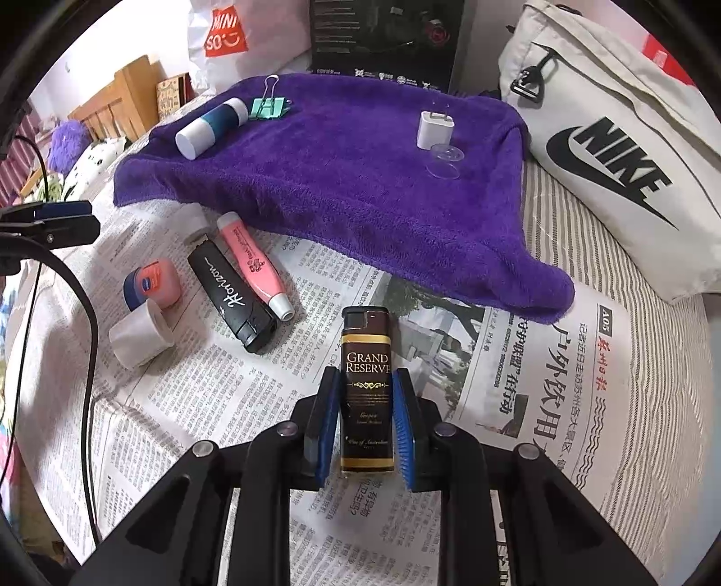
is the camera less than 12 in away from the small Vaseline jar at (152, 283)
=> yes
As seen in the photo, which lies farther from the camera: the black Horizon lighter at (232, 297) or the point at (304, 150)?
=> the point at (304, 150)
How far back from the lens is the pink tube at (254, 266) (inches)?
=> 5.5 in
Which lies at the greater depth: the newspaper at (517, 383) or the point at (540, 130)?
=> the point at (540, 130)
Between the point at (219, 253) and the white cap at (137, 336), what's closest to the camera?
=> the white cap at (137, 336)
Find which of the point at (251, 345) and the point at (297, 298) lies farther from the camera.
=> the point at (297, 298)
